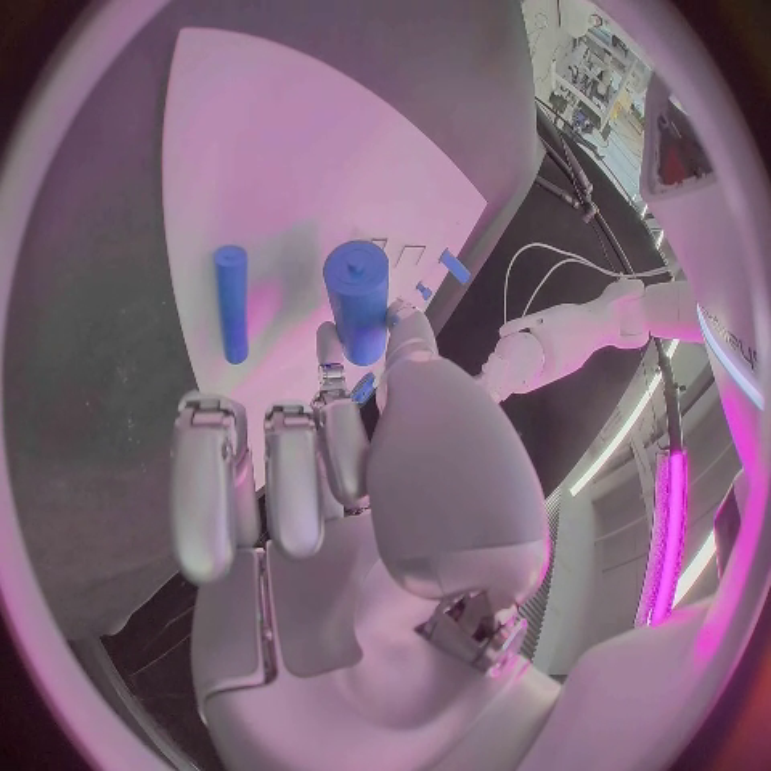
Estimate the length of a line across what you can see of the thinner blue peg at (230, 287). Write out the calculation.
Actual span: about 4.9 cm
Endpoints: (230, 246), (232, 363)
Apparent span = sqrt((232 - 230)^2 + (363 - 246)^2) = 117 px
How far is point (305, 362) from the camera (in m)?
0.20
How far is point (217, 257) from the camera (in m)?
0.07
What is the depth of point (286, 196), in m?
0.08
